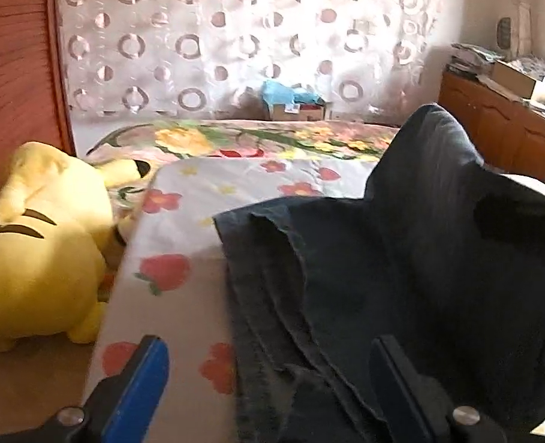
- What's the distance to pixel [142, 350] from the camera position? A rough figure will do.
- About 10 cm
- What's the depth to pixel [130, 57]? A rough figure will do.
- About 182 cm
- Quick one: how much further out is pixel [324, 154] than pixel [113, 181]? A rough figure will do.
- About 55 cm
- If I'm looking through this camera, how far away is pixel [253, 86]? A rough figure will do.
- About 205 cm
